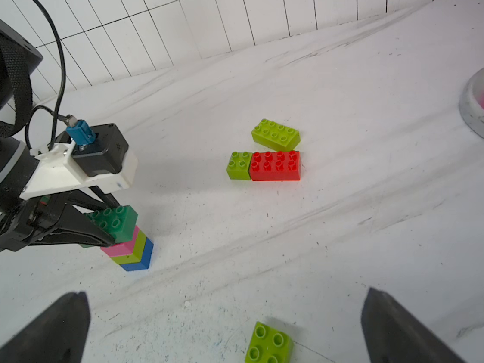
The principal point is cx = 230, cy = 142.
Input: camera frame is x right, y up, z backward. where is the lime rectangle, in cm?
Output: (7.5, 1.3, -41.5)
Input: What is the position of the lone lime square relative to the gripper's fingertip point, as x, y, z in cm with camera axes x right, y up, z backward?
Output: (3.7, -11.4, -14.9)
